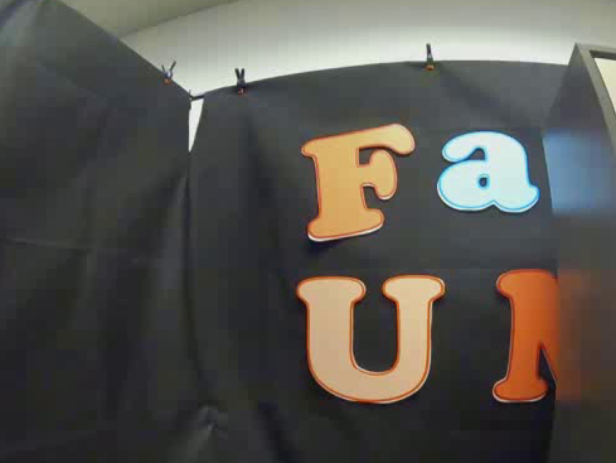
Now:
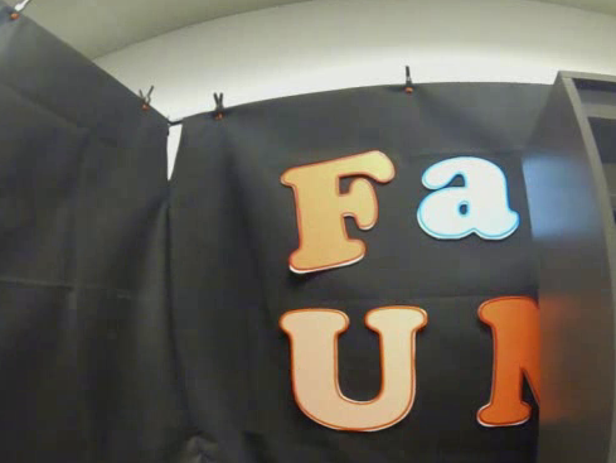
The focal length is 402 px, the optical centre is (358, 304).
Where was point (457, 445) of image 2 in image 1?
[472, 421]
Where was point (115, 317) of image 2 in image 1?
[131, 282]
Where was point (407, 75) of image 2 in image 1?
[428, 52]
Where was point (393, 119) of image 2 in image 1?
[414, 94]
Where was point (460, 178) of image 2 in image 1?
[480, 152]
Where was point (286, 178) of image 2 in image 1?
[306, 149]
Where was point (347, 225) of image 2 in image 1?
[366, 195]
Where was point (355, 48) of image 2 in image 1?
[378, 27]
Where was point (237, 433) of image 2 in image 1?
[249, 403]
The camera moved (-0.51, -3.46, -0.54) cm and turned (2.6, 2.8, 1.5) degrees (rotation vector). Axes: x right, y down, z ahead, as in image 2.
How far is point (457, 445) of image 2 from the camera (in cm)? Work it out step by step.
In image 1: (472, 421)
Lens distortion: too large to triangulate
Depth ≈ 82.1 cm
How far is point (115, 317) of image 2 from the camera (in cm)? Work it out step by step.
In image 1: (131, 282)
Lens distortion: too large to triangulate
Depth ≈ 72.5 cm
